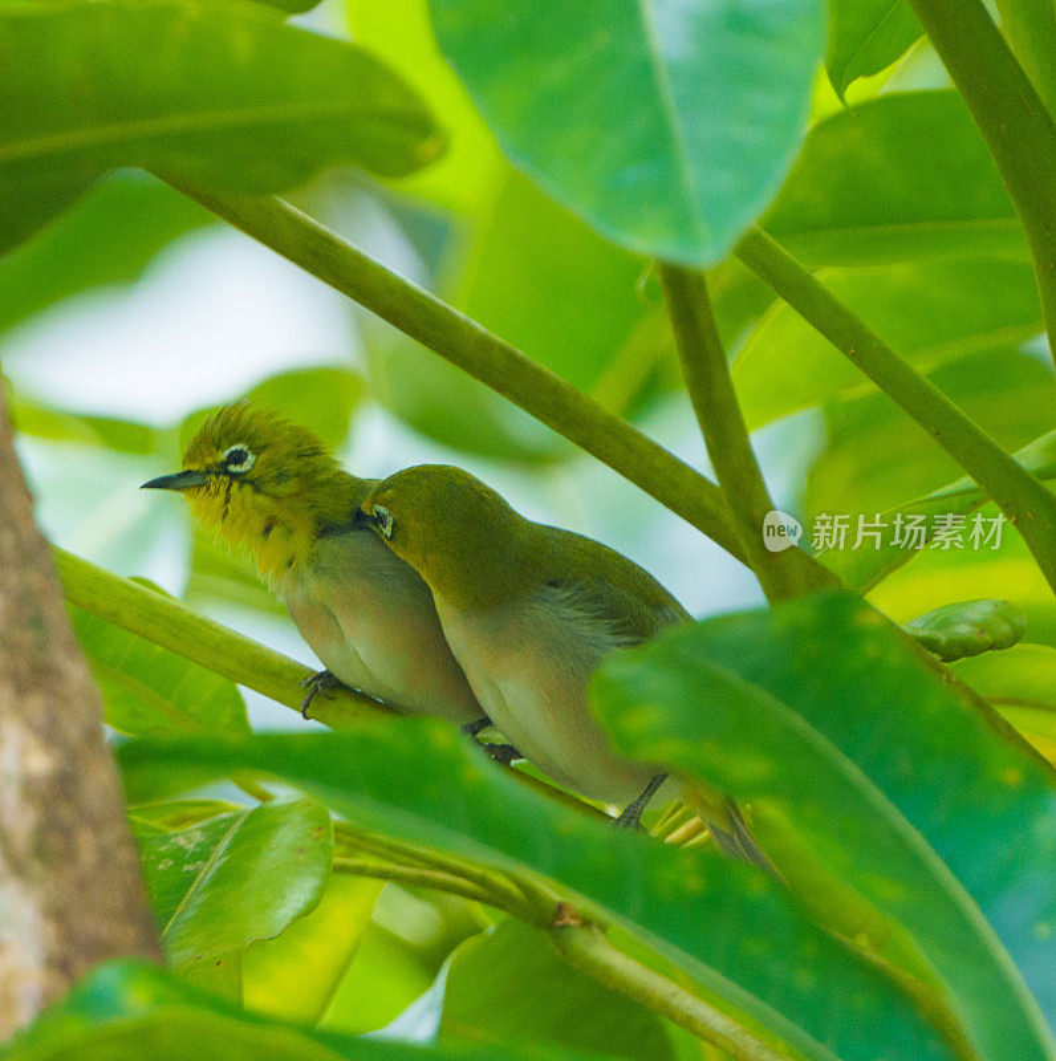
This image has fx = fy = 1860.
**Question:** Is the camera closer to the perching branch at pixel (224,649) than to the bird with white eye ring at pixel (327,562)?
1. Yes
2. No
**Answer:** 1

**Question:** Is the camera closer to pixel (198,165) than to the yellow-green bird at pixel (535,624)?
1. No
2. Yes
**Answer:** 2

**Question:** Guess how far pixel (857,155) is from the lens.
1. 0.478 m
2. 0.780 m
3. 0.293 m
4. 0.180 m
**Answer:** 3

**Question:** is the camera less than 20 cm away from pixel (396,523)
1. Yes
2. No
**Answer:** 2

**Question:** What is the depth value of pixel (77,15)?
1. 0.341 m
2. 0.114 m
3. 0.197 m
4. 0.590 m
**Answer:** 3

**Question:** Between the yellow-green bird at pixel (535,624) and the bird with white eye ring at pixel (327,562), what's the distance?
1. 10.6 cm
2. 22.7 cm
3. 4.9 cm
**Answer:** 3

